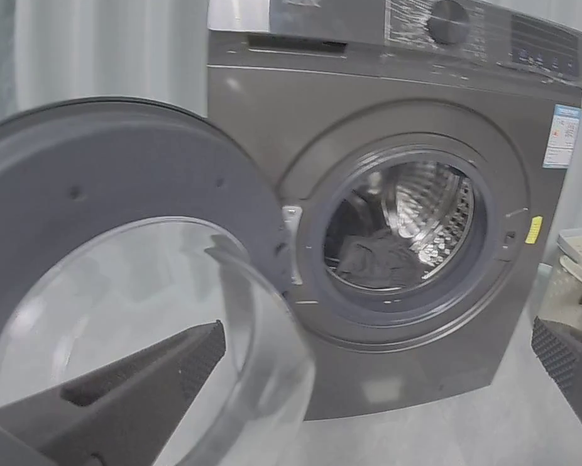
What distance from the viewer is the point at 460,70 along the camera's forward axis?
1.178 ft

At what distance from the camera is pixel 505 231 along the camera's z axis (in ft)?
1.653

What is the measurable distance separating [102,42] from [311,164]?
692 millimetres

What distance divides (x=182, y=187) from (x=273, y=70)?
0.200m

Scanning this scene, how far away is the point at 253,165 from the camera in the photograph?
33.9cm

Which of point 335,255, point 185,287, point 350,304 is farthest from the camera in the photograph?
point 335,255

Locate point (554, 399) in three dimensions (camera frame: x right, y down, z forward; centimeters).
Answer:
(64.9, 48.5, 65.7)

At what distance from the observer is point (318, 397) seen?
66.7 centimetres

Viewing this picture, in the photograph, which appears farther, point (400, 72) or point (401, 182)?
point (401, 182)

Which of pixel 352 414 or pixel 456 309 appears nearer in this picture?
pixel 456 309

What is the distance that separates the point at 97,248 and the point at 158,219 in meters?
0.054

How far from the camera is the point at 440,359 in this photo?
0.640 meters

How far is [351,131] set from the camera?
0.414 metres

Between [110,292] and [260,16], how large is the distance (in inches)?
12.54

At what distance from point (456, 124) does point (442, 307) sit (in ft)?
1.139

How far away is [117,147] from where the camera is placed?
0.206 metres

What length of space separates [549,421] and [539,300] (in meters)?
0.505

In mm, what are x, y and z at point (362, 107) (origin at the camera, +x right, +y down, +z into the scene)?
(89, -161, 393)

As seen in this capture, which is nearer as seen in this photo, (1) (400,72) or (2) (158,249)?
(2) (158,249)

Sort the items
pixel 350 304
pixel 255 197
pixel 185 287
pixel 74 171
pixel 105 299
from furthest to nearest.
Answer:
pixel 350 304 → pixel 255 197 → pixel 185 287 → pixel 105 299 → pixel 74 171

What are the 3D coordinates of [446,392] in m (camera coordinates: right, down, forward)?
(0.348, 0.402, 0.708)

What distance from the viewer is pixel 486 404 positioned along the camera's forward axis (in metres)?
0.700

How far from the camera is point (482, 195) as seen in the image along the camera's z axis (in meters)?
0.466
